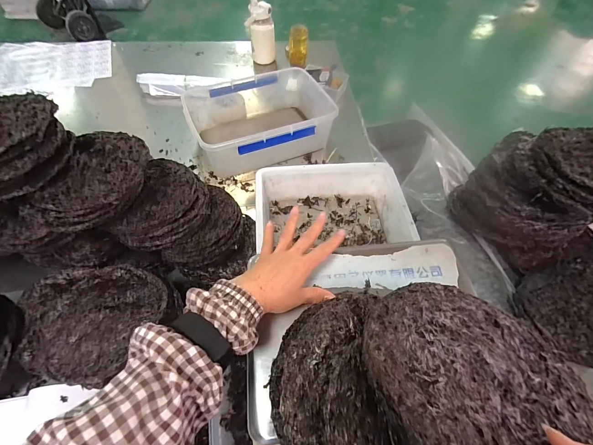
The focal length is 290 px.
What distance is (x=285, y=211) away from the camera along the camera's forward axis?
81.2 centimetres

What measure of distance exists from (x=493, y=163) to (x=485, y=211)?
9.9 centimetres

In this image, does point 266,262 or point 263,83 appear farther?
point 263,83

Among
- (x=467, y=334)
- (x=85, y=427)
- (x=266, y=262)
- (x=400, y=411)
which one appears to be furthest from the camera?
(x=266, y=262)

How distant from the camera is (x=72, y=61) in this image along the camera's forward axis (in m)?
1.196

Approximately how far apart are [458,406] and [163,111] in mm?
1153

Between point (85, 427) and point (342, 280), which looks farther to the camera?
point (342, 280)

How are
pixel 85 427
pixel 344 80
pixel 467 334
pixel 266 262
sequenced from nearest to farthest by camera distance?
pixel 85 427 < pixel 467 334 < pixel 266 262 < pixel 344 80

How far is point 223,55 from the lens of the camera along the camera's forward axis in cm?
128.4

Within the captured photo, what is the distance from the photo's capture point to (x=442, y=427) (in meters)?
0.228

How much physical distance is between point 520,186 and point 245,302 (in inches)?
20.29

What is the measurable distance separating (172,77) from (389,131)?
3.928ft

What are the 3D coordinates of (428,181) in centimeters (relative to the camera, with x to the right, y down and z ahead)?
(31.3, -9.7, 69.4)

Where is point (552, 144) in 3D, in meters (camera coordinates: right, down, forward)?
(0.433, -0.132, 0.493)

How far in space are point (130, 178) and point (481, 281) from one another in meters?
0.670

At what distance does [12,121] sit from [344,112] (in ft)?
3.053

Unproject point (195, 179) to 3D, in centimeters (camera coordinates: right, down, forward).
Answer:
(-21.6, -9.2, 62.1)

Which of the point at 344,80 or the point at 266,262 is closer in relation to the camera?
the point at 266,262

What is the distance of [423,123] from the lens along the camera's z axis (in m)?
1.624

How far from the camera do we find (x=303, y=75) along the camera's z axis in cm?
101.0

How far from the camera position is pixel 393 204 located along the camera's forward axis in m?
0.737

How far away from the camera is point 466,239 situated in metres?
0.593

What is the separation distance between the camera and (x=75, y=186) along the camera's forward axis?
1.603 ft
